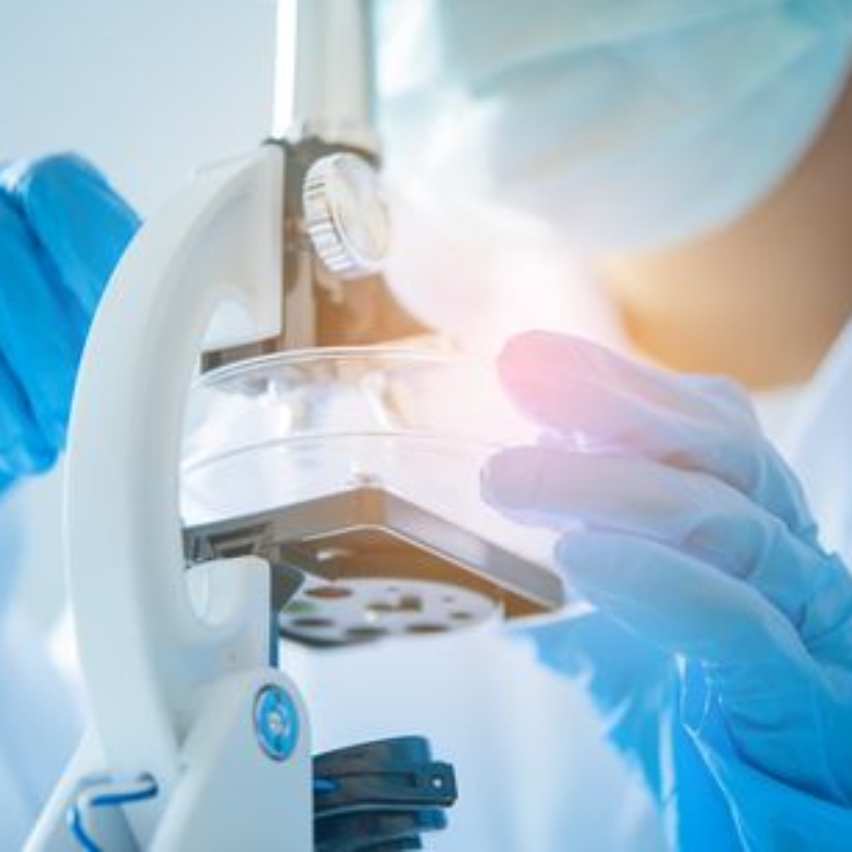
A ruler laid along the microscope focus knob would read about 3 cm.
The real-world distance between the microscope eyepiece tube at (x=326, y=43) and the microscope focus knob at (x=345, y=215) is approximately 6 cm.
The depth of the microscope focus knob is 49 cm.
